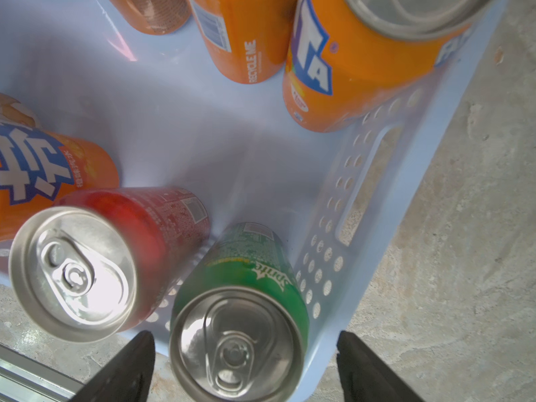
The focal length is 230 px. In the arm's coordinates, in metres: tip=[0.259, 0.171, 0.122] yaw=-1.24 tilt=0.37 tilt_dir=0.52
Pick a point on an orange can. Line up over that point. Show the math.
Orange can: at (5, 166)
Spot straight below the gripper: (246, 342)
Error right in the picture ≈ -0.119 m
Error up in the picture ≈ 0.069 m
Picture right, in the arm's axes = (cos(yaw), sin(yaw)) = (cos(-1.24), sin(-1.24)) = (0.325, -0.946)
Picture up, in the arm's axes = (-sin(yaw), cos(yaw)) = (0.946, 0.325)
Move = error right * picture right + error up * picture up = -0.119 * (0.325, -0.946) + 0.069 * (0.946, 0.325) = (0.027, 0.135) m
New position = tip + move = (0.259, 0.171) + (0.027, 0.135) = (0.286, 0.306) m
Distance to move = sqrt(0.027^2 + 0.135^2) = 0.138 m
Lined up before the move (within 0.02 m)? 0.138 >= 0.02, so no
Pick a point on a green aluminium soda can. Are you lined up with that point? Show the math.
Green aluminium soda can: at (240, 316)
Spot straight below the gripper: (246, 342)
Error right in the picture ≈ -0.002 m
Error up in the picture ≈ 0.013 m
Picture right, in the arm's axes = (cos(yaw), sin(yaw)) = (cos(-1.24), sin(-1.24)) = (0.325, -0.946)
Picture up, in the arm's axes = (-sin(yaw), cos(yaw)) = (0.946, 0.325)
Move = error right * picture right + error up * picture up = -0.002 * (0.325, -0.946) + 0.013 * (0.946, 0.325) = (0.012, 0.006) m
New position = tip + move = (0.259, 0.171) + (0.012, 0.006) = (0.271, 0.177) m
Distance to move = sqrt(0.012^2 + 0.006^2) = 0.013 m
Lined up (within 0.02 m)? 0.013 < 0.02, so yes
